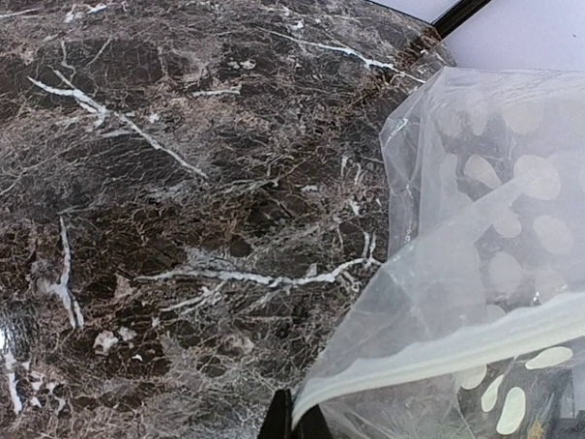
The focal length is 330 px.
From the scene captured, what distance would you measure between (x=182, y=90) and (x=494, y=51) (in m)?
0.61

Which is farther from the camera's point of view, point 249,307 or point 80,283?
point 249,307

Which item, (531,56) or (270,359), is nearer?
(270,359)

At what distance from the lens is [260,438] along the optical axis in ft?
0.21

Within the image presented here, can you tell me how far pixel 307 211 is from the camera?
26.6cm

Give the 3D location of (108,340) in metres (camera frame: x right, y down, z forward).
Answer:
(-0.111, 0.073, 0.171)

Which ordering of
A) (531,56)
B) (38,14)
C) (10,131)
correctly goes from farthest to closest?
(531,56) > (38,14) > (10,131)

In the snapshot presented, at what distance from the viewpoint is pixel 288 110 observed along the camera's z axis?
289mm

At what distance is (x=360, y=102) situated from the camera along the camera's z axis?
34.2 centimetres

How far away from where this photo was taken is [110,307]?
0.18m

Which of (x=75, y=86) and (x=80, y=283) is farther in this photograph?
(x=75, y=86)

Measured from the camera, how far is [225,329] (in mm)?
208

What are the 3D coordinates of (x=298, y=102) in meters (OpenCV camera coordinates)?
(0.006, -0.109, 0.298)

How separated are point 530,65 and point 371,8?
1.066ft

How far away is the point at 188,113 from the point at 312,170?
0.373ft

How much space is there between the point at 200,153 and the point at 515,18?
2.122 feet

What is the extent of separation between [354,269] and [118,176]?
196 mm

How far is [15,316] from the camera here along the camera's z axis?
14.6 cm

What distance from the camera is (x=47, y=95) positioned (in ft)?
0.62

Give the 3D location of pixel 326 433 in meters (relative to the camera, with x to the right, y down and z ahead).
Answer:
(0.008, 0.050, 0.066)

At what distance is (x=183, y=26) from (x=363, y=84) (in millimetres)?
206

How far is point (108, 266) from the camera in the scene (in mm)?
185

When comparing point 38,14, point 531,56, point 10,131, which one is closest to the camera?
point 10,131
